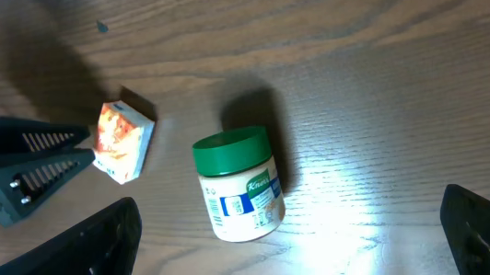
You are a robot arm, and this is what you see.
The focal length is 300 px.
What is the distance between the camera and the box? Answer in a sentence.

It's about 299 mm away.

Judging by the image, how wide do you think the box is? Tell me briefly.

roughly 54 mm

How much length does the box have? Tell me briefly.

About 76 mm, I think.

